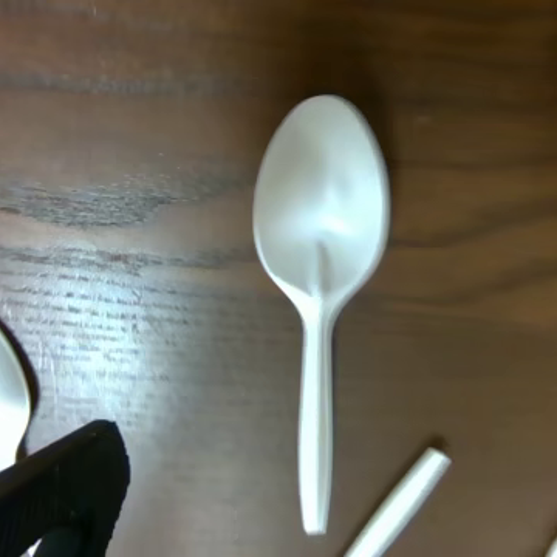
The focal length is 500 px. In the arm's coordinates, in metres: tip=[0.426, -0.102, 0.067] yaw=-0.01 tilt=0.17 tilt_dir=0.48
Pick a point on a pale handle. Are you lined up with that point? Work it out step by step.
Pale handle: pixel (317, 345)
Going straight down, the gripper lands at: (308, 316)
Gap right in the image ≈ 0.003 m
Gap up in the image ≈ -0.014 m
Image right, in the arm's axes = (cos(yaw), sin(yaw)) = (cos(-0.01), sin(-0.01)) = (1.000, -0.010)
Image up, in the arm's axes = (-sin(yaw), cos(yaw)) = (0.010, 1.000)
Move = gap right * image right + gap up * image up = 0.003 * (1.000, -0.010) + (-0.014) * (0.010, 1.000) = (0.003, -0.014) m
Goal = tip + move = (0.426, -0.102) + (0.003, -0.014) = (0.429, -0.116) m
Length of the move = sqrt(0.003^2 + (-0.014)^2) = 0.014 m
Lined up (within 0.02 m)? 0.014 < 0.02, so yes
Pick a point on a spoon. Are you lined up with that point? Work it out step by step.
Spoon: pixel (321, 194)
Going straight down, the gripper lands at: (308, 316)
Gap right in the image ≈ 0.004 m
Gap up in the image ≈ 0.038 m
Image right, in the arm's axes = (cos(yaw), sin(yaw)) = (cos(-0.01), sin(-0.01)) = (1.000, -0.010)
Image up, in the arm's axes = (-sin(yaw), cos(yaw)) = (0.010, 1.000)
Move = gap right * image right + gap up * image up = 0.004 * (1.000, -0.010) + 0.038 * (0.010, 1.000) = (0.004, 0.038) m
Goal = tip + move = (0.426, -0.102) + (0.004, 0.038) = (0.430, -0.064) m
Length of the move = sqrt(0.004^2 + 0.038^2) = 0.038 m
Lined up (within 0.02 m)? 0.038 >= 0.02, so no
